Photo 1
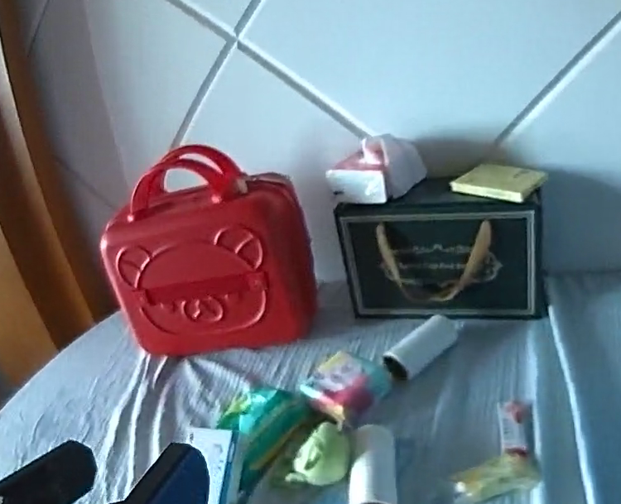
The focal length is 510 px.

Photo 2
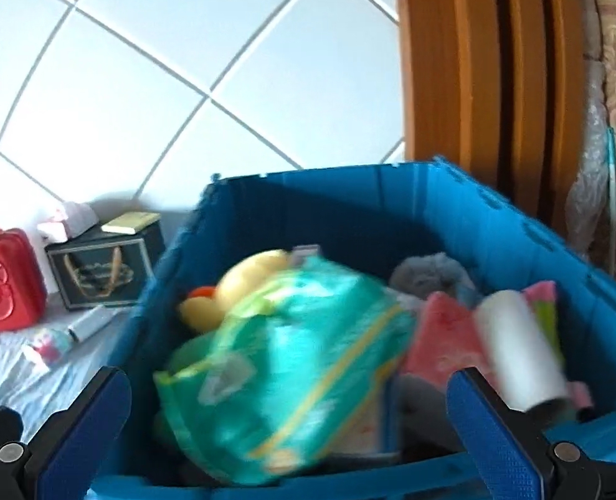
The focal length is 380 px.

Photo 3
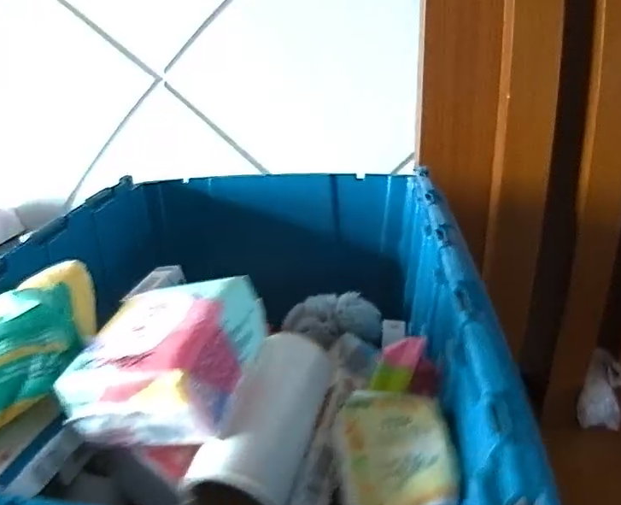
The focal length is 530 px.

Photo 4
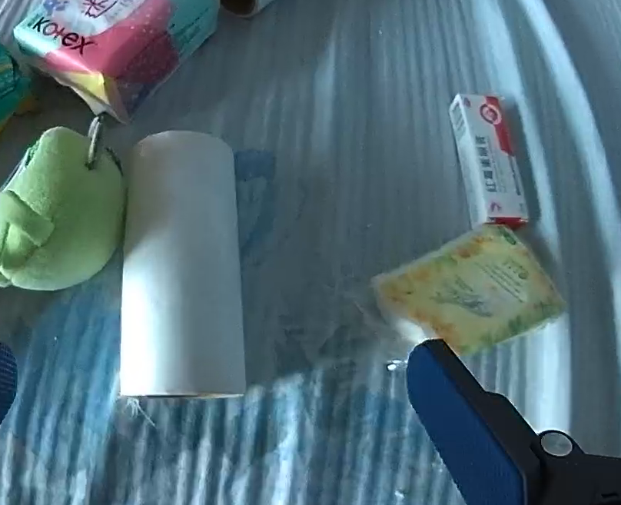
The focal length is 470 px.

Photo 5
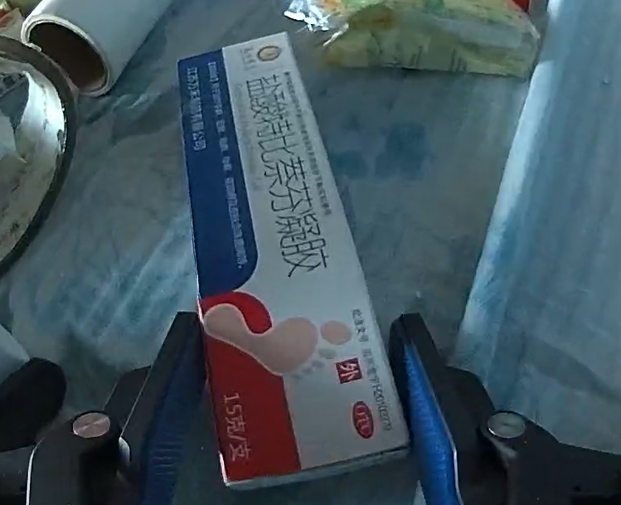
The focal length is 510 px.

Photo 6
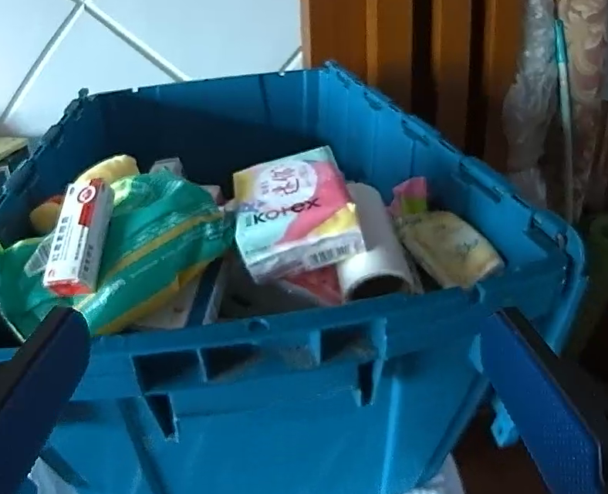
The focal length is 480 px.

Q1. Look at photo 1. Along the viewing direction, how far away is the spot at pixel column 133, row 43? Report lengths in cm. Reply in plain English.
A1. Somewhere near 81 cm.

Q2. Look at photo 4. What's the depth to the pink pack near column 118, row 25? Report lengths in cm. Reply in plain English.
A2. About 19 cm from the camera.

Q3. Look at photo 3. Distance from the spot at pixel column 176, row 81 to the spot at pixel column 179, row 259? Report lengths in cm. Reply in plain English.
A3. approx 36 cm

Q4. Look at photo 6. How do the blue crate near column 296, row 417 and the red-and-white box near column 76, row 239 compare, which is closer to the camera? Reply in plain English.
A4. That would be the red-and-white box.

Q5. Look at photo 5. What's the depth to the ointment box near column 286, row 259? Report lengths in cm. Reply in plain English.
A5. Somewhere near 12 cm.

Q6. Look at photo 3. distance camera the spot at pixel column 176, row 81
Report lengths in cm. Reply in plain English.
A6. Looks like 88 cm.

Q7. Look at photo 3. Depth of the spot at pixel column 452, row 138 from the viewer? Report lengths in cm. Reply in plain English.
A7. I'd estimate 79 cm.

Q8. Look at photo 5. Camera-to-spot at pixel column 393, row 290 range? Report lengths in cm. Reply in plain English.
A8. 14 cm, roughly.

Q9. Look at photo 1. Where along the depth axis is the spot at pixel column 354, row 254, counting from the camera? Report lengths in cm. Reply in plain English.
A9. That's 72 cm.

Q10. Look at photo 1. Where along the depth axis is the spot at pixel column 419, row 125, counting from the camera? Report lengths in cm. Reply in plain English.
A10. Its depth is about 73 cm.

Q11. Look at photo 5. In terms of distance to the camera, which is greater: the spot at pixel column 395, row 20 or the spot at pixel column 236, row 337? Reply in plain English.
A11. That would be the spot at pixel column 395, row 20.

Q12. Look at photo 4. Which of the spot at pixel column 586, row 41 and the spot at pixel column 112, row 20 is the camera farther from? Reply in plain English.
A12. The spot at pixel column 586, row 41 is more distant.

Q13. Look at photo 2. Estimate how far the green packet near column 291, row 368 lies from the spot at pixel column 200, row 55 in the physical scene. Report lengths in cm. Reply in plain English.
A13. Somewhere around 78 cm.

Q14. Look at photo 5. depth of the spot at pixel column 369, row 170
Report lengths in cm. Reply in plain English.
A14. Around 15 cm.

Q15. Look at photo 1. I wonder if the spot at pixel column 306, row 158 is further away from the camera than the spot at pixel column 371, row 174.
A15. yes

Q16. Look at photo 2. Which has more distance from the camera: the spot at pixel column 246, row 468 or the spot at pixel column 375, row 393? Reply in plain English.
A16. Probably the spot at pixel column 375, row 393.

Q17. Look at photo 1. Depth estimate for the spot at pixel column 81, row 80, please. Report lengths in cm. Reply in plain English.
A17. 88 cm or so.

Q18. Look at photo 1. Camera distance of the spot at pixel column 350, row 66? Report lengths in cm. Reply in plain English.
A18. It's 72 cm away.

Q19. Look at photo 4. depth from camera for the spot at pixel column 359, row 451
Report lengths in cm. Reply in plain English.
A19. 19 cm from the camera.

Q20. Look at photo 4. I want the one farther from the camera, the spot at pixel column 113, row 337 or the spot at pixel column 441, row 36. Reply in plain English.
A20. the spot at pixel column 441, row 36

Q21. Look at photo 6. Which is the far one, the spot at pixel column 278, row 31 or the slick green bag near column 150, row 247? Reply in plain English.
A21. I'd go with the spot at pixel column 278, row 31.

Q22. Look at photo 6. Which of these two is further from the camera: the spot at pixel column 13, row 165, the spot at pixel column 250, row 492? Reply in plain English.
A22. That's the spot at pixel column 13, row 165.

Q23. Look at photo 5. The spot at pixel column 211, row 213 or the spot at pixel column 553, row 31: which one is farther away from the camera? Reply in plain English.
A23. I'd go with the spot at pixel column 553, row 31.

